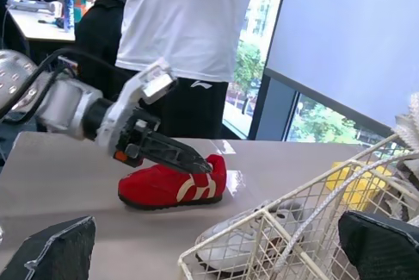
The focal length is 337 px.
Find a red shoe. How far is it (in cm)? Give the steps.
Location: (170, 180)
Endpoints: (118, 195), (226, 176)
Span in the image = √((226 - 118)² + (195 - 176)²) = 110 px
Real span ≈ 14.9 cm
Distance from the camera = focal length × real span / span in the image = 337 × 14.9 / 110 = 45.6 cm
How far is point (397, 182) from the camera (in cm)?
22.0
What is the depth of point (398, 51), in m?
0.92
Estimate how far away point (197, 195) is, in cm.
45.5
